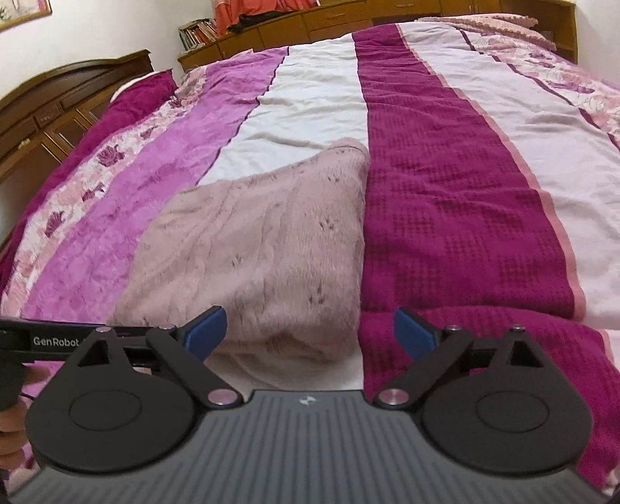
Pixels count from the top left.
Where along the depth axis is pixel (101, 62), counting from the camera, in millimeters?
Roughly 1205 mm from the viewpoint.

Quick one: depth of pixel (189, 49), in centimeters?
217.1 cm, roughly.

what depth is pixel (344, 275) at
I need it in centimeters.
Looks like 17.2 cm.

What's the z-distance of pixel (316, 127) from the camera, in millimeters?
Pixel (316, 127) sits about 479 mm away.

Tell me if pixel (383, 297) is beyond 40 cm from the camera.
no

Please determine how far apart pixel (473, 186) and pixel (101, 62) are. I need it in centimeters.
approx 207.3 cm

